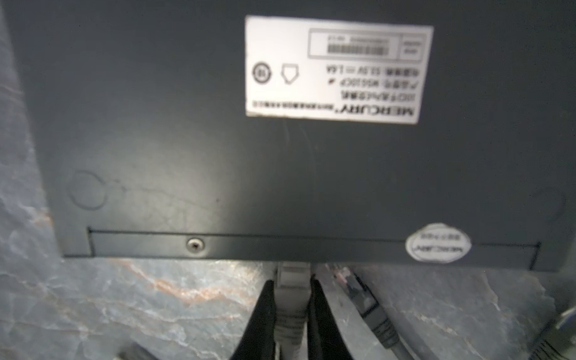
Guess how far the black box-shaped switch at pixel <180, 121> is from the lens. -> 58 mm.
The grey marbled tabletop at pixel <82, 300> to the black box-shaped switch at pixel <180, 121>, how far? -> 109 mm.
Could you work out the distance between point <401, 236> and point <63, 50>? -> 104 mm.
